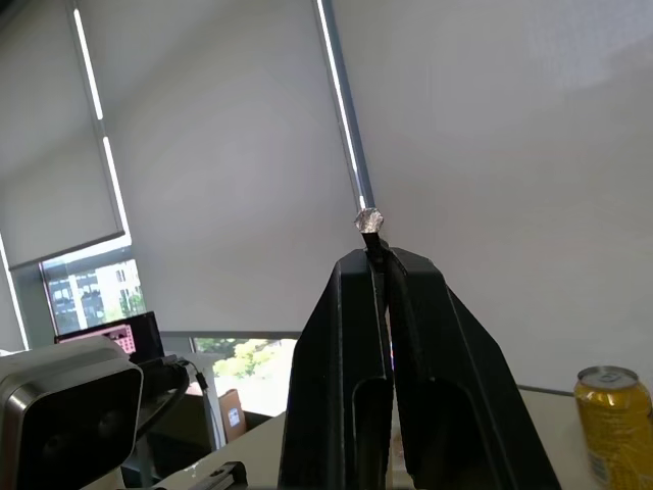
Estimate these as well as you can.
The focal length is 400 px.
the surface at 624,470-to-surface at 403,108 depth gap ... 35.5 centimetres
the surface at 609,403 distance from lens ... 38.8 centimetres
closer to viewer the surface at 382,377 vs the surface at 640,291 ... the surface at 382,377
